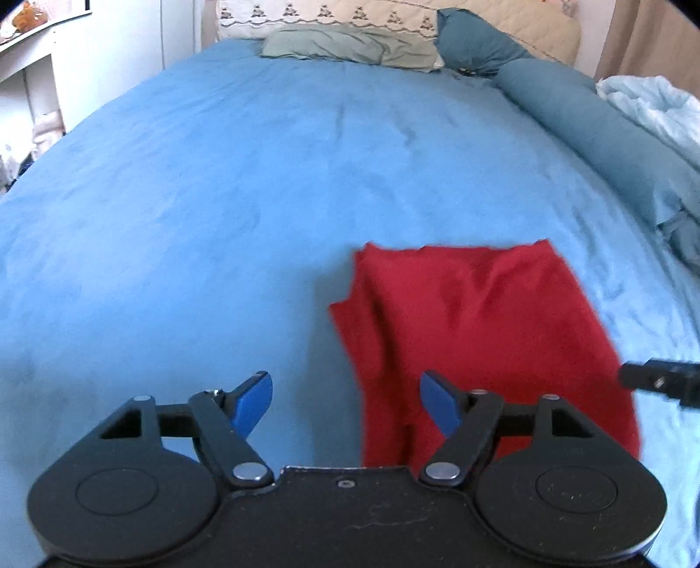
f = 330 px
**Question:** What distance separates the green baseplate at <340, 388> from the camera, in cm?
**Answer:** no green baseplate in this image

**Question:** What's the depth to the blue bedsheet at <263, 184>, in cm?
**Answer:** roughly 33.4 centimetres

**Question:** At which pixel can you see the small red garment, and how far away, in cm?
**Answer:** <477, 332>, 22.1 centimetres

